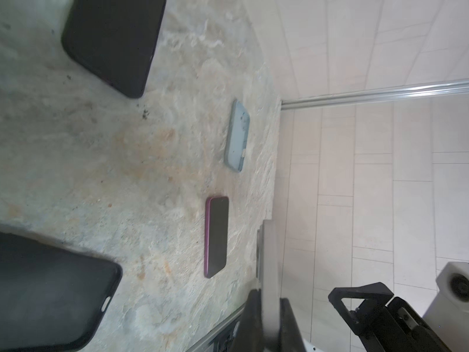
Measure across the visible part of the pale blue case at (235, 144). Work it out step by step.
Actual size ≈ 15.2 cm
Edge pixels: (232, 169), (242, 105)
Size in the image = √((242 - 232)² + (169 - 105)²) = 65 px
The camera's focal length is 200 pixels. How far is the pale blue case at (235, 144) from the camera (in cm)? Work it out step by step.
Distance from the camera = focal length × actual size / size in the image = 200 × 15.2 / 65 = 46.8 cm
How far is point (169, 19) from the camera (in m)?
0.28
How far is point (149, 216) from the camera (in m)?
0.26
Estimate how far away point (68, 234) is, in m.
0.18
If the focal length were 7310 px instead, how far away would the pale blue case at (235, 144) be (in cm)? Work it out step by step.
Distance from the camera = focal length × actual size / size in the image = 7310 × 15.2 / 65 = 1709.4 cm
